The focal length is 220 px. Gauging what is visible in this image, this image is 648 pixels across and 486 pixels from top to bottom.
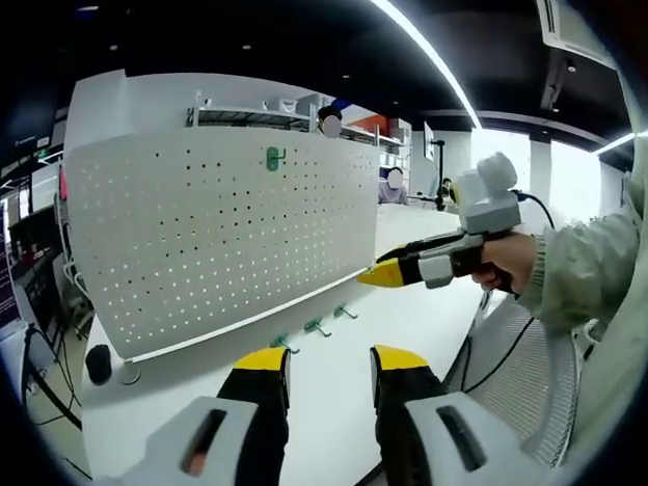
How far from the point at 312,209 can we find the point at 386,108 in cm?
509.1

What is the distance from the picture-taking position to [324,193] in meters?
0.477

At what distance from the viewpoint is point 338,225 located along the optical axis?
533mm

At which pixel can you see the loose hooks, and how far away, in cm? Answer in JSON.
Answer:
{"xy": [316, 328], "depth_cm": 40.5}

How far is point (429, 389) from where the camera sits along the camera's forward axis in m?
0.058

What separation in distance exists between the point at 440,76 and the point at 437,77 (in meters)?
0.073

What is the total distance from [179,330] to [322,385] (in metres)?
0.265

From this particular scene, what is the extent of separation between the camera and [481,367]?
243mm

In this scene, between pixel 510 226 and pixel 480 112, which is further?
pixel 480 112

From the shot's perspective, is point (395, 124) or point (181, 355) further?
point (395, 124)

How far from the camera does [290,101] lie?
245.5cm

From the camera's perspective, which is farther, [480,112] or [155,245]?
[480,112]

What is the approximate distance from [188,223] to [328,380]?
0.321 m

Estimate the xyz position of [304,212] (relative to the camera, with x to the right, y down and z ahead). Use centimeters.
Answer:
(-4.0, -6.3, 45.3)

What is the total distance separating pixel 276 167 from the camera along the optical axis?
38.1cm

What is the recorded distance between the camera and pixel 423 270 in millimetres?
195

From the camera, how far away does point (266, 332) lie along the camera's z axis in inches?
15.27

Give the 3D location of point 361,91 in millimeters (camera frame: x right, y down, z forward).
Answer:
(722, -2941, 3504)
